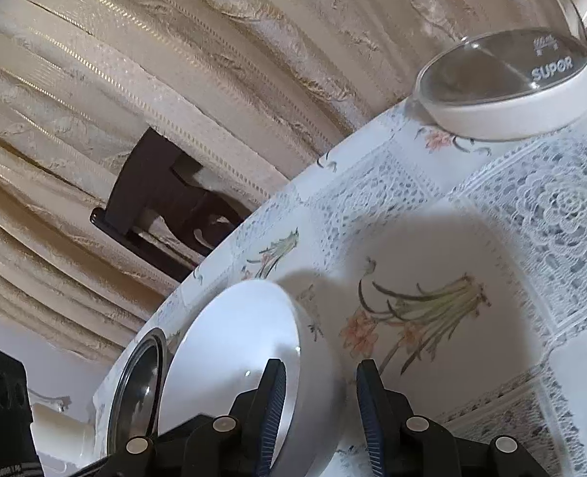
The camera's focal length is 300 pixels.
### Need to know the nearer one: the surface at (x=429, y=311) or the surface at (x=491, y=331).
the surface at (x=491, y=331)

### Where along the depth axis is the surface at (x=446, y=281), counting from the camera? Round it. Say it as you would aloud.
thirteen centimetres

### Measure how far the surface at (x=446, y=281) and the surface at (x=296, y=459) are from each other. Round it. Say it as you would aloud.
ten centimetres

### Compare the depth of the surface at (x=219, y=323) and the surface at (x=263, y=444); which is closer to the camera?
the surface at (x=263, y=444)

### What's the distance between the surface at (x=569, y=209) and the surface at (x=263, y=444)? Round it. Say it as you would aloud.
sixteen centimetres

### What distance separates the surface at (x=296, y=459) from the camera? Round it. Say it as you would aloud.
eight centimetres

